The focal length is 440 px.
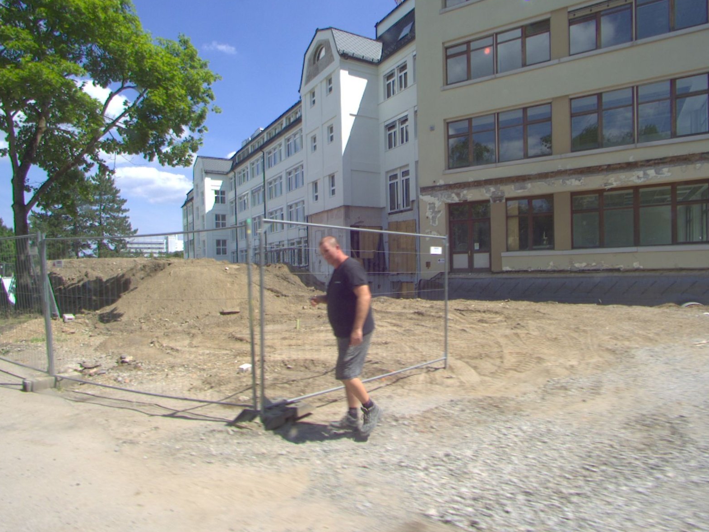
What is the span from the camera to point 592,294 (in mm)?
19648

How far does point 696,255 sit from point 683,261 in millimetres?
470

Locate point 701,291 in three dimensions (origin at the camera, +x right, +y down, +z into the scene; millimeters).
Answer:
(13915, 987, 17639)

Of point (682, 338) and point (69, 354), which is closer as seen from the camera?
point (69, 354)

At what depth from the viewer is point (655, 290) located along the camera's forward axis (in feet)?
60.5

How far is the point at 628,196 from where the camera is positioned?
20584 millimetres

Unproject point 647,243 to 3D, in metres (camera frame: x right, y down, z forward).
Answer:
(12.54, -0.94, 18.85)

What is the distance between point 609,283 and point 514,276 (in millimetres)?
4074

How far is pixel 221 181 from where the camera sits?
74.1m

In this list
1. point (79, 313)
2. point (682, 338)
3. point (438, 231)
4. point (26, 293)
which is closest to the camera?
point (682, 338)

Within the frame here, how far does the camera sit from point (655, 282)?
18.5m

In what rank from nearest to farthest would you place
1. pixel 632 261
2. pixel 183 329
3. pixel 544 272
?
1. pixel 183 329
2. pixel 632 261
3. pixel 544 272

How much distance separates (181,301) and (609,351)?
11773 millimetres

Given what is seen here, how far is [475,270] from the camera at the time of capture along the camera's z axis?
893 inches

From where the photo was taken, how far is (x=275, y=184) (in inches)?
2262

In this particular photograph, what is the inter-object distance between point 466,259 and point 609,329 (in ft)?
41.3

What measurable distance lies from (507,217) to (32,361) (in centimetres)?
1972

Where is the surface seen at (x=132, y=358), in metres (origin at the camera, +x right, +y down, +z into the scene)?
(-3.69, 1.47, 7.38)

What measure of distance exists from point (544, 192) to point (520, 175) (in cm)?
139

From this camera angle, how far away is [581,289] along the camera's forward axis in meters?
19.8

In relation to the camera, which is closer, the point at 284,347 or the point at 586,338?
the point at 284,347

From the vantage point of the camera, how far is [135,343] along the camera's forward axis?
30.1 feet
